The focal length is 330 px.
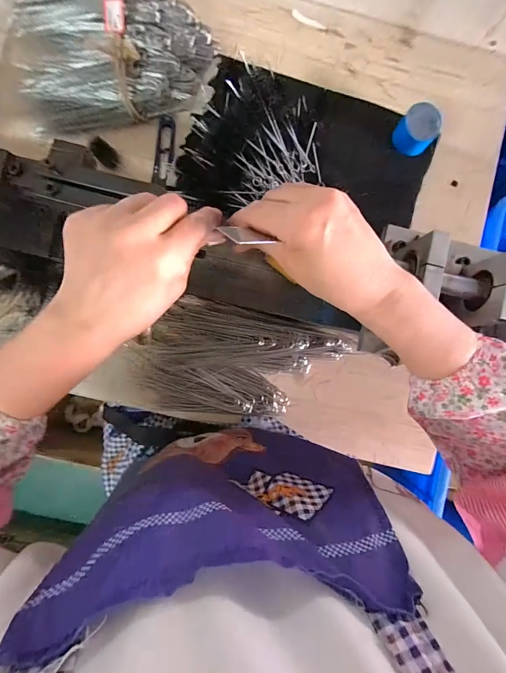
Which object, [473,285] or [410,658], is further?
[473,285]

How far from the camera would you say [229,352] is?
1.398 ft

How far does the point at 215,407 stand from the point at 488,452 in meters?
0.28

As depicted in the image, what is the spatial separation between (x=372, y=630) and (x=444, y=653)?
0.110 ft

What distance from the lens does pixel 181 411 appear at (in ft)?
1.38

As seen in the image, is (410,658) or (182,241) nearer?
(410,658)

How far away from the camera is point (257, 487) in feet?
0.89

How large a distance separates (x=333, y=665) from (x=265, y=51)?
613mm

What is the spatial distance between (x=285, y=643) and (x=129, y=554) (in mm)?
89

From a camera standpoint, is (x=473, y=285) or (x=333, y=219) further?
(x=473, y=285)

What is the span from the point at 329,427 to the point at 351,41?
1.734 feet

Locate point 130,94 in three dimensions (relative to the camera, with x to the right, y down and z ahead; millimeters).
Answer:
(-152, -301, 414)

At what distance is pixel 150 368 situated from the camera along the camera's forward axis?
430mm

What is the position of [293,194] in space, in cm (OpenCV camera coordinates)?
(2.8, -9.6, 22.6)

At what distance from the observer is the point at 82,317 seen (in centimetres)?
22.1

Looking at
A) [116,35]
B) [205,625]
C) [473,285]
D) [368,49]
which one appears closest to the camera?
[205,625]

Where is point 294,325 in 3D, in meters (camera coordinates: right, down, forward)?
(0.054, -0.014, 0.430)

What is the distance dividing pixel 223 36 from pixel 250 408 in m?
0.48

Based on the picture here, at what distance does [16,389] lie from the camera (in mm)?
227

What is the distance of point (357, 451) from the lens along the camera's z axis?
44.8 cm

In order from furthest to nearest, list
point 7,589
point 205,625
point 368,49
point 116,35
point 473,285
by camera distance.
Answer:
point 368,49 → point 116,35 → point 473,285 → point 7,589 → point 205,625

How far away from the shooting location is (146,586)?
0.536ft

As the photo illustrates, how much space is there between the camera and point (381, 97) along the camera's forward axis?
1.501 ft
